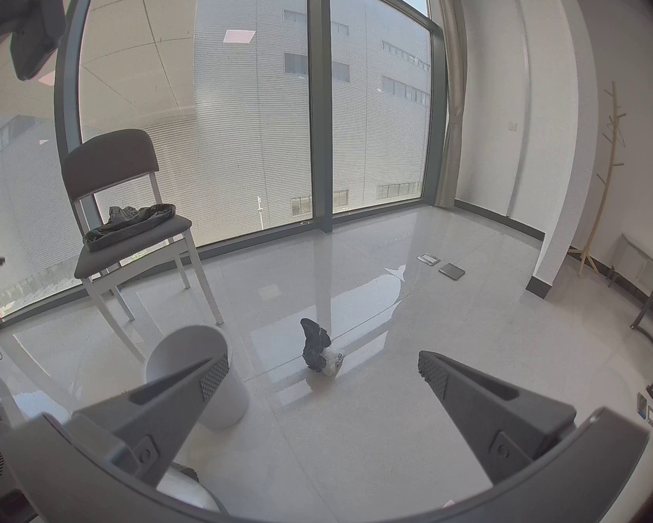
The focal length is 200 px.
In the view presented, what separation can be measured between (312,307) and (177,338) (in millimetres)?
537

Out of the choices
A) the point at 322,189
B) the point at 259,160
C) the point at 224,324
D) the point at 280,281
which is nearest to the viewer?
the point at 224,324

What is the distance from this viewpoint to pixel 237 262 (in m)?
1.161

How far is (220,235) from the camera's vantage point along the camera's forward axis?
1248 millimetres

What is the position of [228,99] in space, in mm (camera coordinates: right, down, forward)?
(-562, -934, 898)

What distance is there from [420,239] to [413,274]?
0.490 m

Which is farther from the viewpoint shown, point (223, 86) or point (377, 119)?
point (377, 119)

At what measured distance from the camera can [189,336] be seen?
457 mm

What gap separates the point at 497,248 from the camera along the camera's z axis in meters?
1.315

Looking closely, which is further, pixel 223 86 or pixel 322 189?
pixel 322 189

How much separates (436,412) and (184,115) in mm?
1694

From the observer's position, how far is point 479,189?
1884 millimetres

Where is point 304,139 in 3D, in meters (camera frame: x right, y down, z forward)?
(-0.150, -0.840, 1.267)

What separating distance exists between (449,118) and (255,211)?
218.2cm

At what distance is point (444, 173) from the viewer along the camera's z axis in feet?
6.398

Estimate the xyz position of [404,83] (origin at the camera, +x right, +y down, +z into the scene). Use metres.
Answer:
(0.742, -1.640, 1.432)

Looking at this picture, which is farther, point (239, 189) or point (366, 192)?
point (366, 192)

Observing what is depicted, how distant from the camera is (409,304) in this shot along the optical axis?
2.831 feet

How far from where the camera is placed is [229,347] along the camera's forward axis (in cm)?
41.3

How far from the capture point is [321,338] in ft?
1.825

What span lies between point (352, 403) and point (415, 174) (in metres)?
2.240

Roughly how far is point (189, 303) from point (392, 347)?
2.998ft

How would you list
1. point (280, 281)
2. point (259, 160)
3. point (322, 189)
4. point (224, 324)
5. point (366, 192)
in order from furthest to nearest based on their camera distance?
point (366, 192), point (322, 189), point (259, 160), point (280, 281), point (224, 324)
